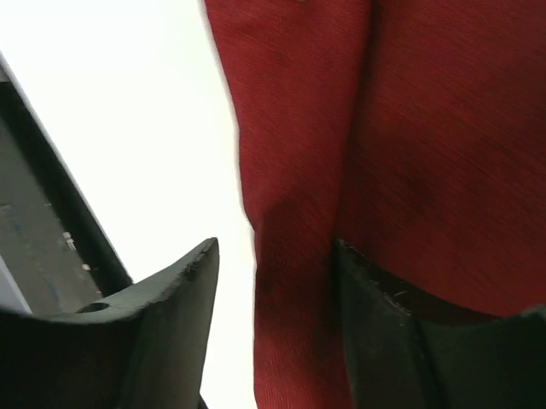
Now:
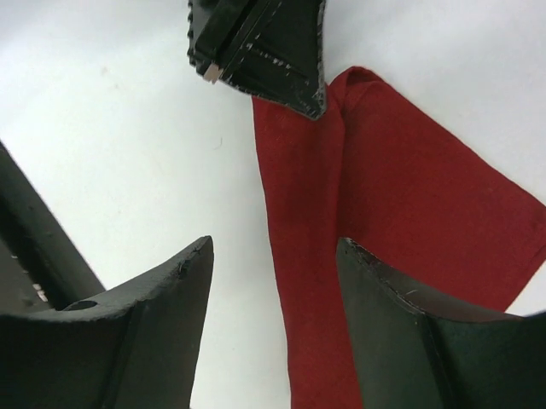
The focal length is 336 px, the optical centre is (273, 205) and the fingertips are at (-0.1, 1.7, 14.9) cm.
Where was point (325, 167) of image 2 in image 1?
[329, 78]
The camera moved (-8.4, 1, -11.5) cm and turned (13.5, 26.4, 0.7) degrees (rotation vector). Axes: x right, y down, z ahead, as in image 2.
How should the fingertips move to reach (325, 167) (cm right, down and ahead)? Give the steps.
Same point in image 1: (329, 78)
Lens distortion: small
With the camera's turn undone = (329, 78) rotated by (-13.5, -26.4, -0.7) degrees = (170, 162)
Parallax in x = 170 − 325 = -155 px
Pixels from centre = 170 − 273 = -103 px
Depth = (focal length × move right − pixels from centre × move ahead) / parallax = (336 × (-8.4) − (-103) × (-11.5)) / (-155) = (-2822.4 − 1184.5) / (-155) = -4006.9 / (-155) = 25.9 cm
Right of the camera = (x − centre x) × depth / focal length = (325 − 273) × 25.9 / 336 = 4.0 cm
Down from the camera = (y − centre y) × depth / focal length = (167 − 205) × 25.9 / 336 = -2.9 cm
From the fingertips = (right, down, depth) − fingertips = (4.0, -2.9, 25.9) − (-0.1, 1.7, 14.9) = (4.1, -4.6, 11.0) cm
Would closing now pinch that exact spot? no
